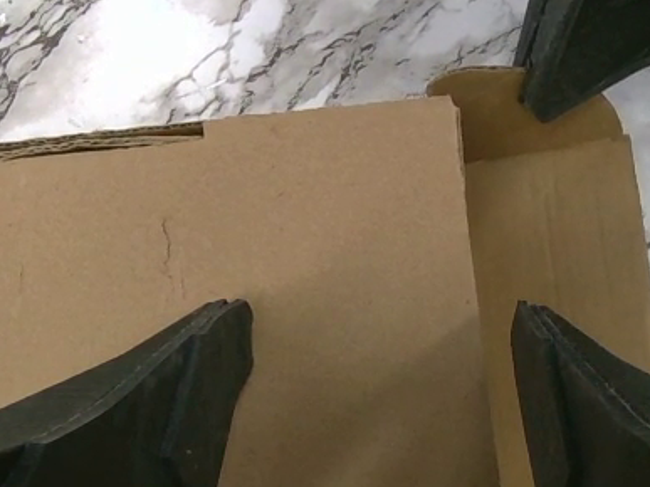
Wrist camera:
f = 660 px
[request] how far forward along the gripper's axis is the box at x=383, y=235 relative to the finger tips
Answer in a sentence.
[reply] Projected onto the approach axis, the distance from the fingertips to the box comes to 0.7 inches.
